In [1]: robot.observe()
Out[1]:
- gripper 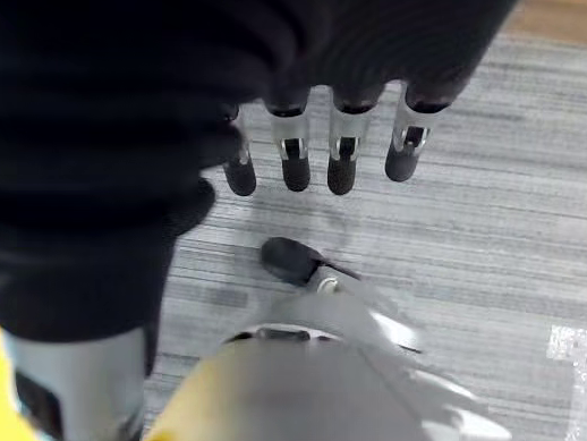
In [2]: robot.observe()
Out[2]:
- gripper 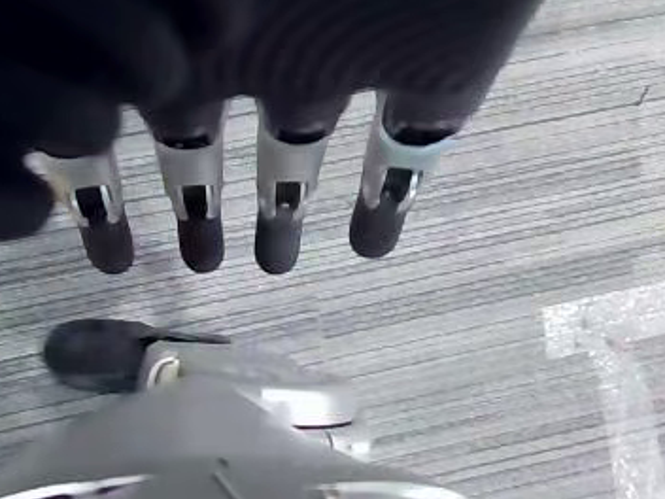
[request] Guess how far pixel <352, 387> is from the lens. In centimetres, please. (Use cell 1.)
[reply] 11.4
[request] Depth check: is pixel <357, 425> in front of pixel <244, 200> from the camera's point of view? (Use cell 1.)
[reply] yes
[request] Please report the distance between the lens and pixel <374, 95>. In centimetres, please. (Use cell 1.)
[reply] 12.6
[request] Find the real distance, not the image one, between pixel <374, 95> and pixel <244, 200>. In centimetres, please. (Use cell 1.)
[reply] 51.0
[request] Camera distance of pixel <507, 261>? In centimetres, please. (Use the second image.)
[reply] 65.6
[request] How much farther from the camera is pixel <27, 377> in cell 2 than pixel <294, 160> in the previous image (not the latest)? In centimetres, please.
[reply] 31.8
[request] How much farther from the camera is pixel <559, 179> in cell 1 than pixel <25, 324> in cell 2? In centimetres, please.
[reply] 7.9
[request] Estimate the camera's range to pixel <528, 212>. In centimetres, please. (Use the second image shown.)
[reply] 66.7
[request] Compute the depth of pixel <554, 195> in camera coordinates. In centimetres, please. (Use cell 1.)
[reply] 59.9
